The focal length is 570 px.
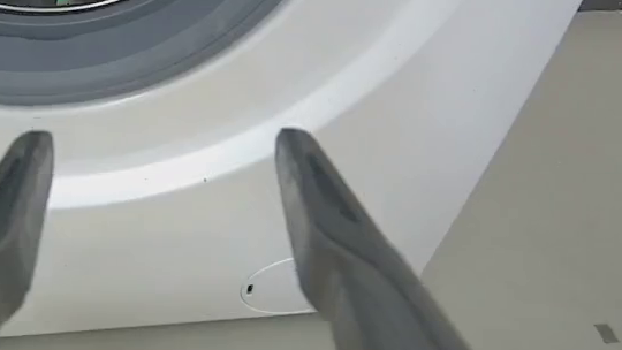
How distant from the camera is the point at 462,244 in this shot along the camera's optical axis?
28.09 inches

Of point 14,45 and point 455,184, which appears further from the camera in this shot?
point 455,184

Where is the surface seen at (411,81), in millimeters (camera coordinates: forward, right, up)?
(358, 58, 57)

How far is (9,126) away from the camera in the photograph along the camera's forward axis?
33.1 centimetres

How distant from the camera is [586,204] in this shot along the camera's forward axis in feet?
2.59

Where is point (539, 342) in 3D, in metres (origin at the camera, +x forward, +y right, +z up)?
(0.652, 0.223, -0.167)

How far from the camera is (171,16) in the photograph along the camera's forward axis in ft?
1.08

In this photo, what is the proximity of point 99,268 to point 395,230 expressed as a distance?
0.24m

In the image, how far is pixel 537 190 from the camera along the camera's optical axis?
2.597 ft

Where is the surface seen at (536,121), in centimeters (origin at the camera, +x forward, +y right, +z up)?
(87.8, 30.8, 7.8)

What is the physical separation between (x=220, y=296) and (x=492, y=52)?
0.31m

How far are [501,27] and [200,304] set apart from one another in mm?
344

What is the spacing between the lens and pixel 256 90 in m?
0.36

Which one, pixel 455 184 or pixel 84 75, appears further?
pixel 455 184

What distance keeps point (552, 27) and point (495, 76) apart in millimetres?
41

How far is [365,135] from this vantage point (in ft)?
1.27

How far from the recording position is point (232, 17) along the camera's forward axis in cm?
30.8

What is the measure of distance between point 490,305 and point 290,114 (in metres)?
0.39

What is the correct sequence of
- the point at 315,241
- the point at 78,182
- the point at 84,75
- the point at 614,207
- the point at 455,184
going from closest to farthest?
the point at 315,241
the point at 84,75
the point at 78,182
the point at 455,184
the point at 614,207

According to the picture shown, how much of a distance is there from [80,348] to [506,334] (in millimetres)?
430

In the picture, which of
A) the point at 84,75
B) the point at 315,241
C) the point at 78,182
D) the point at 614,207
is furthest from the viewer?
the point at 614,207

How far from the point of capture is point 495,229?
2.424ft

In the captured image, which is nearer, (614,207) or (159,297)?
(159,297)
